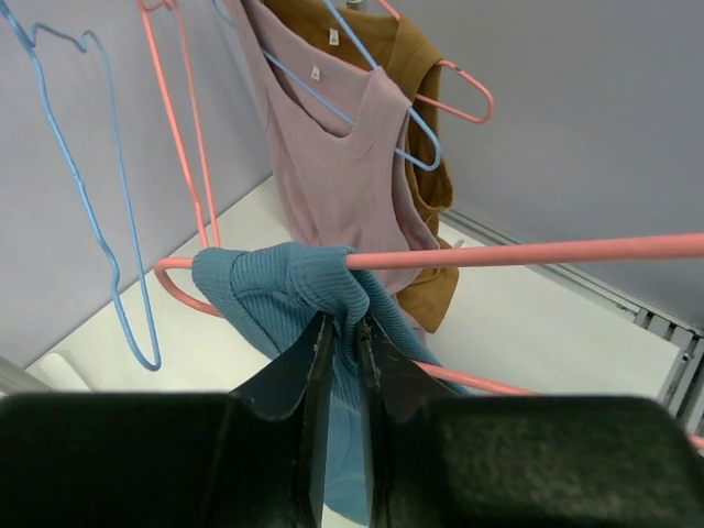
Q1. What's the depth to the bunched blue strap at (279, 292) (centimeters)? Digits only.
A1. 14

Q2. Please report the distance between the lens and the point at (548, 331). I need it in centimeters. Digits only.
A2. 59

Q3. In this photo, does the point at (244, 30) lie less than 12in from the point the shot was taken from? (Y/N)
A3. N

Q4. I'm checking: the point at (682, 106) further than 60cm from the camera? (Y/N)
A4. N

